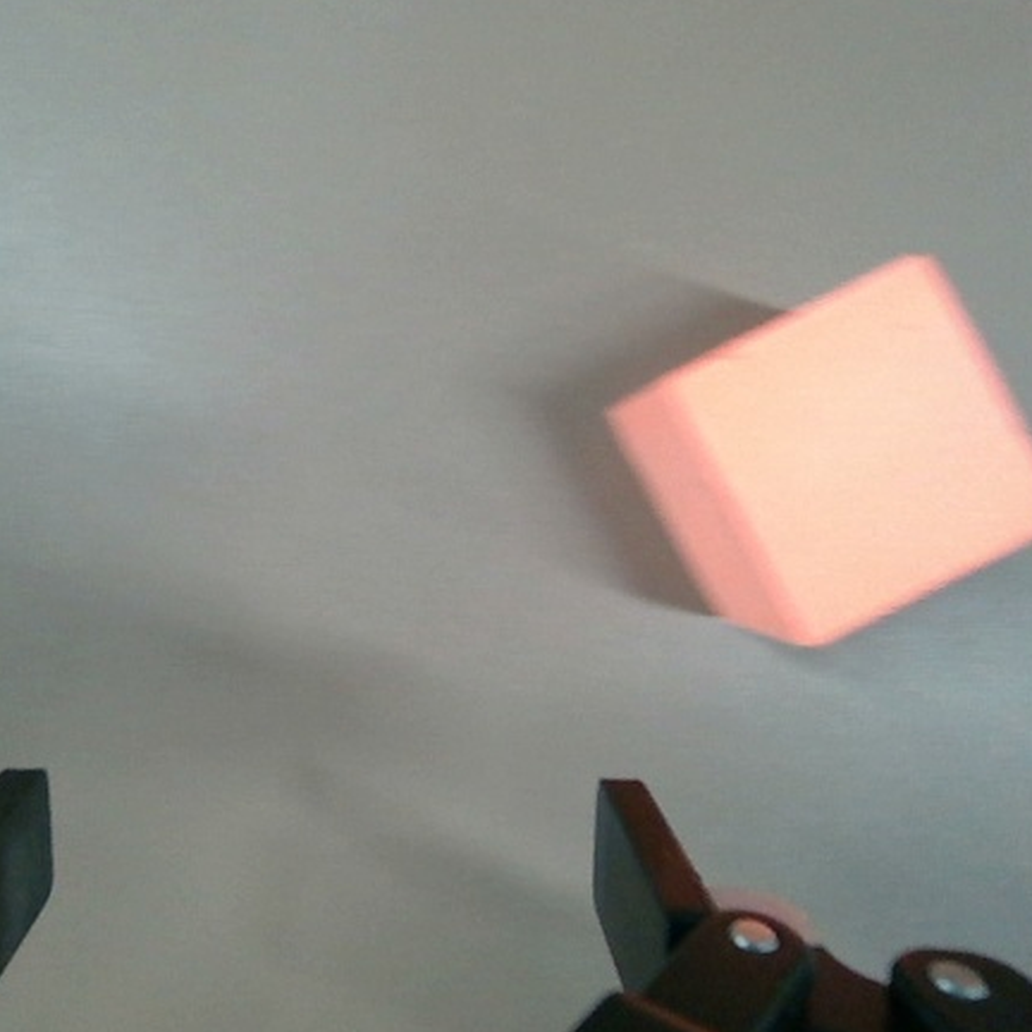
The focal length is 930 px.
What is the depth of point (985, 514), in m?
0.180
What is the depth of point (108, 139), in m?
0.261
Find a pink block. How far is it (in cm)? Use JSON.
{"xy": [839, 462], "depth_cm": 18.2}
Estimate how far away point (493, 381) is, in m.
0.251
